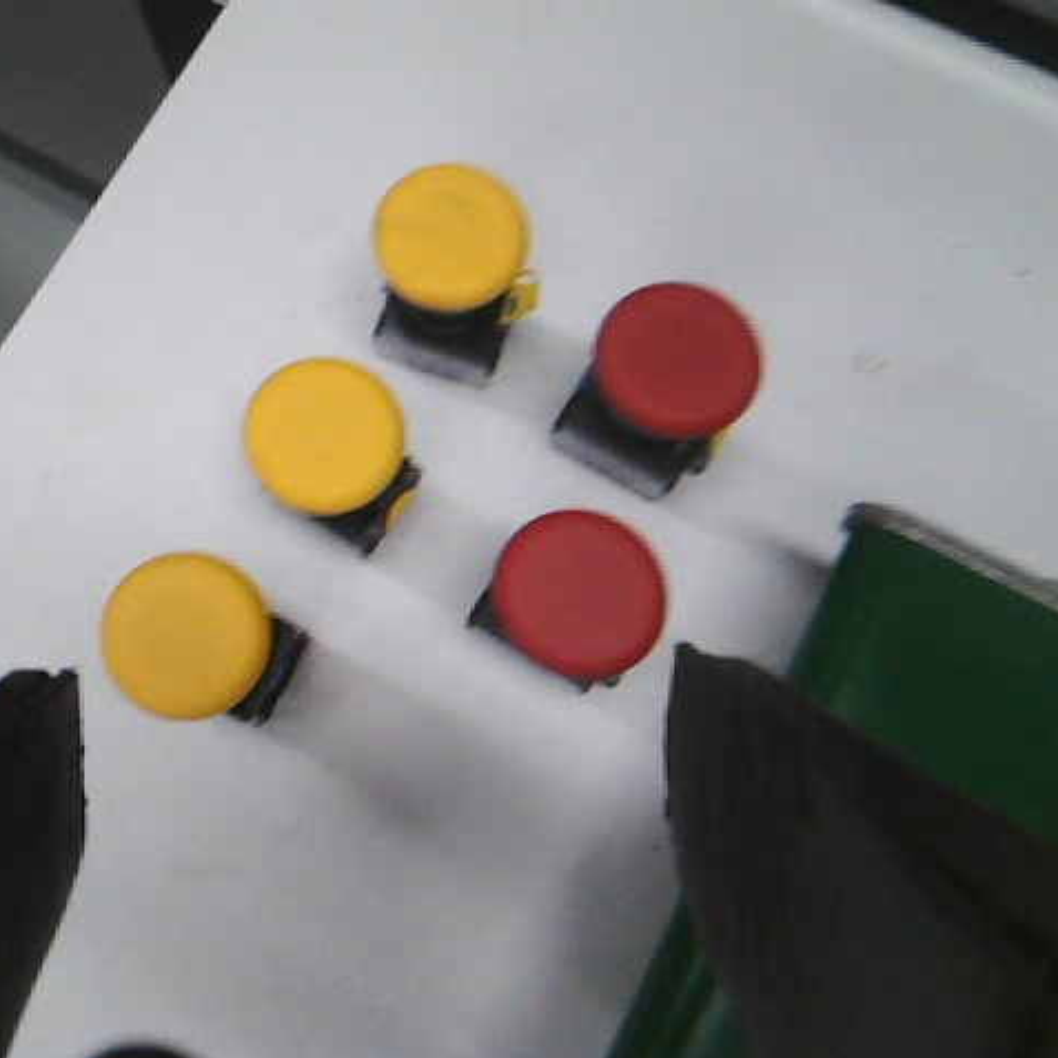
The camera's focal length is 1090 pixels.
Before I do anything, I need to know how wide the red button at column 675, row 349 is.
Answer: 37 millimeters
